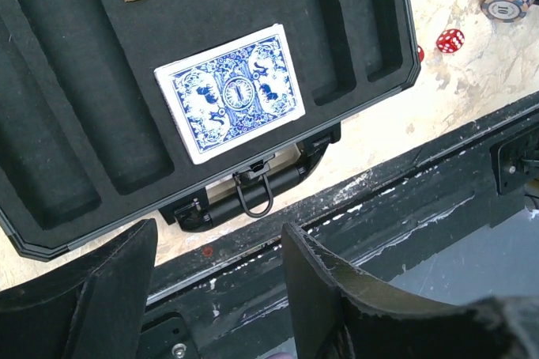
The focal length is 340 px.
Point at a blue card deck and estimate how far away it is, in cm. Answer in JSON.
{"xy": [230, 88], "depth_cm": 22.7}
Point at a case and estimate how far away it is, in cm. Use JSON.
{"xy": [30, 54], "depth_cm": 18.9}
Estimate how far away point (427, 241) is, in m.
0.408
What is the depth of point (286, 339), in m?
0.365
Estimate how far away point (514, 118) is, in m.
0.426
